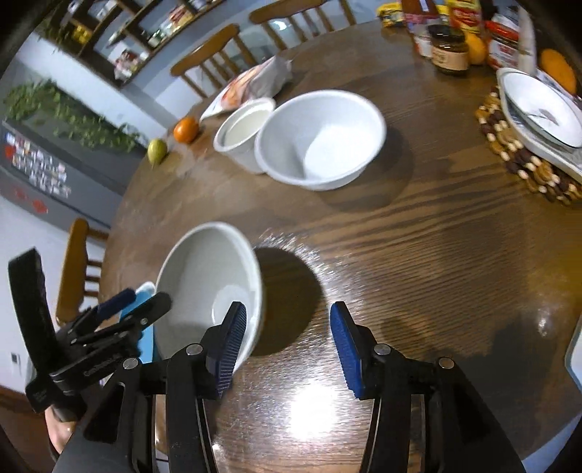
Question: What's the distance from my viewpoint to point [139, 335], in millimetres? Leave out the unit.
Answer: 132

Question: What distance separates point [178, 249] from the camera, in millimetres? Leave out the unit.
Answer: 209

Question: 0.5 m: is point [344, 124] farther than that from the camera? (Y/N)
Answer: N

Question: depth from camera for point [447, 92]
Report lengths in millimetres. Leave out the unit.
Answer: 177

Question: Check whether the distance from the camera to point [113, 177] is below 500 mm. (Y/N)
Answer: N

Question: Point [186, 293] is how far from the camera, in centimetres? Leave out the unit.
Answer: 21.8

